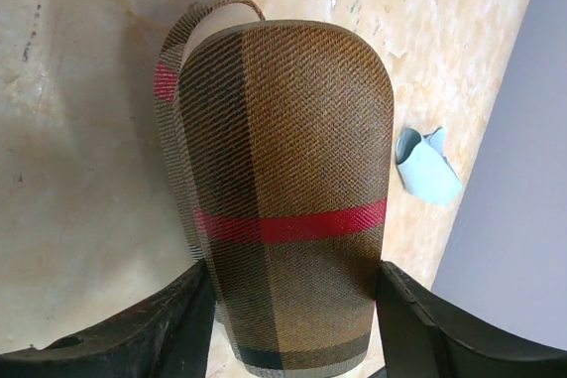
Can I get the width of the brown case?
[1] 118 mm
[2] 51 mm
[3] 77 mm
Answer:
3
